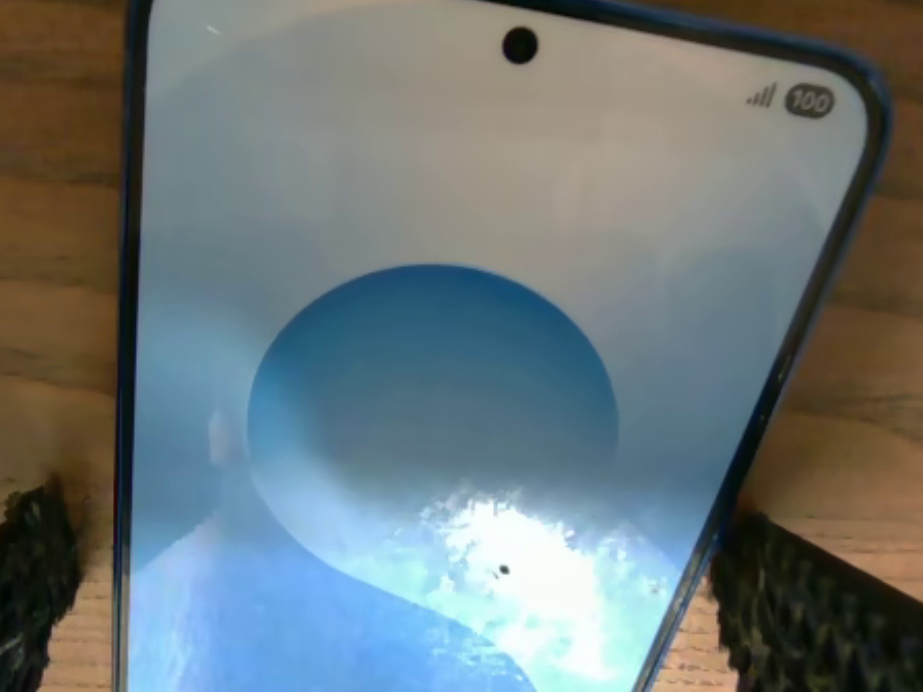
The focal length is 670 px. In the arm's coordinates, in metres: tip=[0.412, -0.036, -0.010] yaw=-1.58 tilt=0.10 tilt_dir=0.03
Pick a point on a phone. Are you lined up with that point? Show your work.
Phone: at (455, 341)
Spot straight below the gripper: (393, 558)
Gap right in the image ≈ 0.008 m
Gap up in the image ≈ 0.035 m
Image right, in the arm's axes = (cos(yaw), sin(yaw)) = (cos(-1.58), sin(-1.58)) = (-0.009, -1.000)
Image up, in the arm's axes = (-sin(yaw), cos(yaw)) = (1.000, -0.009)
Move = gap right × image right + gap up × image up = 0.008 × (-0.009, -1.000) + 0.035 × (1.000, -0.009) = (0.035, -0.008) m
New position = tip + move = (0.412, -0.036) + (0.035, -0.008) = (0.447, -0.044) m
Distance to move = √(0.035² + (-0.008)²) = 0.036 m
Lined up (within 0.02 m)? 0.036 ≥ 0.02, so no
